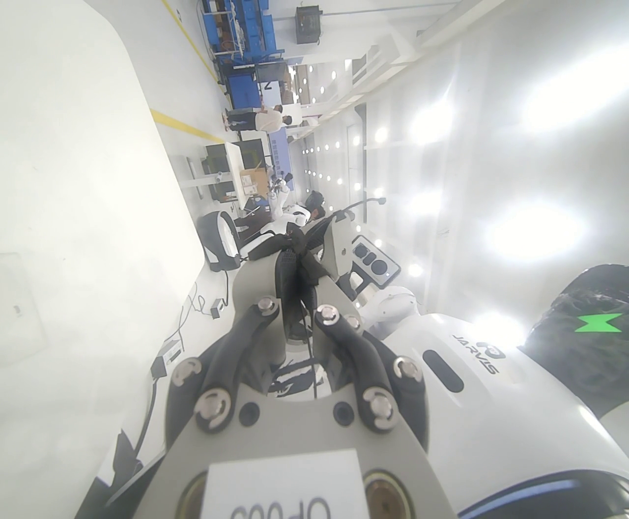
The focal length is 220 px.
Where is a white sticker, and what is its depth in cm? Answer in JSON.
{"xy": [282, 484], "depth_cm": 5.2}
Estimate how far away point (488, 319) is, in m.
3.65
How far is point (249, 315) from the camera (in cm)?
9.8
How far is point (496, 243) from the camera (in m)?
3.32
